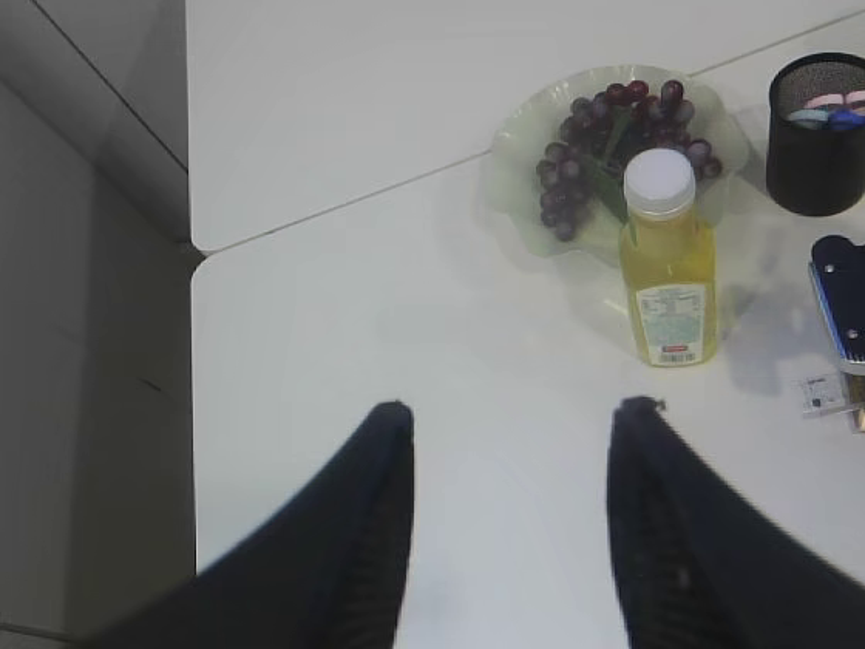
Input: Report the depth value at the bottle. Tell me briefly.
Output: It's about 45.7 centimetres away.
Input: What left-right shift would put the TCP in line with the bottle? Tell me briefly.
Output: Should be 9.9 centimetres right.
